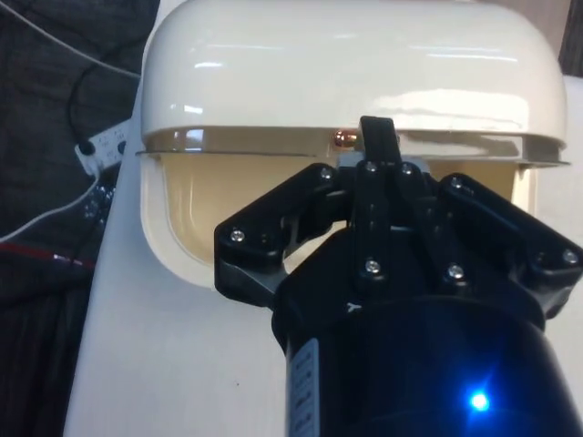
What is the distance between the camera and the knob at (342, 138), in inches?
Approximately 14.3 inches.
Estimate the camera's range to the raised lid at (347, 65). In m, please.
Roughly 0.382 metres.
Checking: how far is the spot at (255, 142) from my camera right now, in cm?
Around 36.4 centimetres.
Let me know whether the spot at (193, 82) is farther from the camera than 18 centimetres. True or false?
true
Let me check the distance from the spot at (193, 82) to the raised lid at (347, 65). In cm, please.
Around 10.6 centimetres, point to point.
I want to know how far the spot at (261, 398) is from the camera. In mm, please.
I'd say 626 millimetres.
